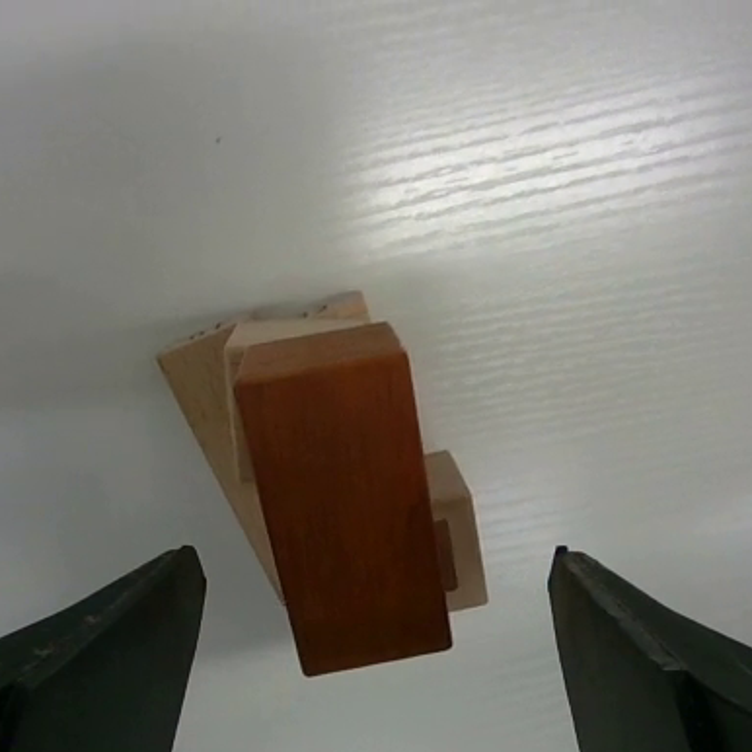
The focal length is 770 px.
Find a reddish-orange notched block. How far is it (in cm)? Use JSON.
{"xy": [328, 404], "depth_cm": 13.1}
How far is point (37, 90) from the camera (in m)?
0.170
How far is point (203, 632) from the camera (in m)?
0.223
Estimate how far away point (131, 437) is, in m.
0.200
